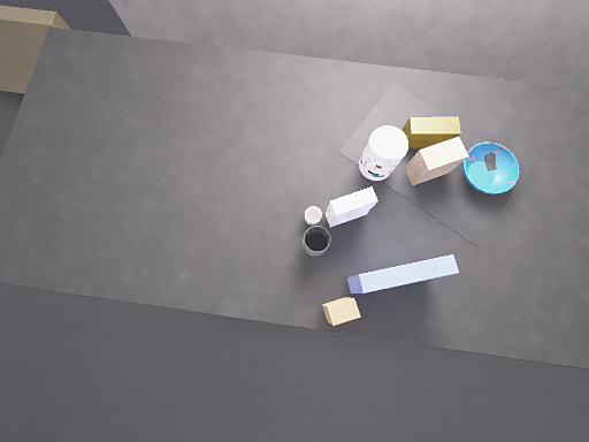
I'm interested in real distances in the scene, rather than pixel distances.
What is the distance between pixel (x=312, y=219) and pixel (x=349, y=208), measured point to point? about 11.6 cm
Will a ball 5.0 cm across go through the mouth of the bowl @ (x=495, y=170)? yes
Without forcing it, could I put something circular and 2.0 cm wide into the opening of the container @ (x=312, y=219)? yes
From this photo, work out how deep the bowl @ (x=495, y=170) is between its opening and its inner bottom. about 3.6 cm
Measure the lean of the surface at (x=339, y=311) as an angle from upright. about 89°
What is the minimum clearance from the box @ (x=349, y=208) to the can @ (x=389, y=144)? about 5.4 cm
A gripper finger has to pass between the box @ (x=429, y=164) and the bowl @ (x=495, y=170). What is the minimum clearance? about 1.6 cm
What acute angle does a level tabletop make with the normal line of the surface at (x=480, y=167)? about 89°
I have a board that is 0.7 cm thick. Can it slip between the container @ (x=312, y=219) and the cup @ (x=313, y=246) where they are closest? yes
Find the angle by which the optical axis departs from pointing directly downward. about 13°
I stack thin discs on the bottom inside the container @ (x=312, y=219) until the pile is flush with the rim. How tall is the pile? about 2.8 cm
